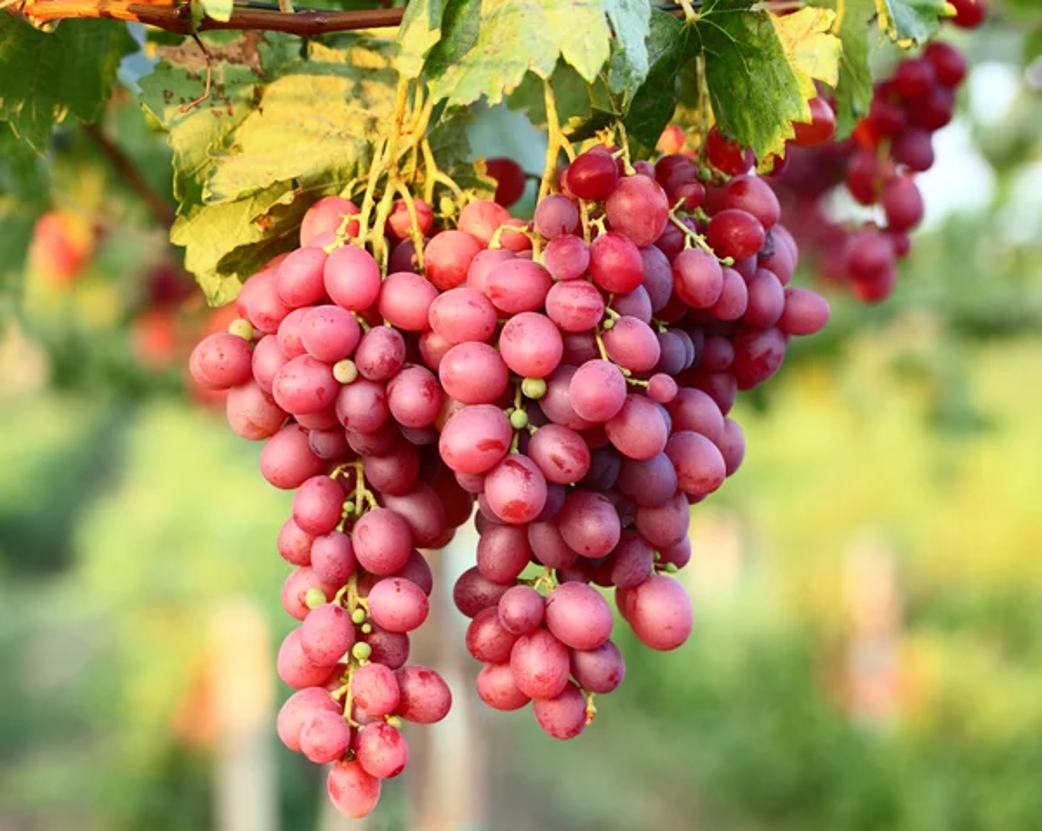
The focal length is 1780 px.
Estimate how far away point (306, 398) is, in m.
0.554
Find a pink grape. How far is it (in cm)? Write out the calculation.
Position in the image: (659, 613)
Endpoints: (641, 583), (681, 644)
Size in the image = sqrt((681 - 641)**2 + (644 - 583)**2) = 73 px
Actual size ~ 2.3 cm
Depth = focal length * actual size / size in the image = 1780 * 2.3 / 73 = 56.1 cm
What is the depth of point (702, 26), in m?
0.594
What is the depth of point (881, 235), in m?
0.773
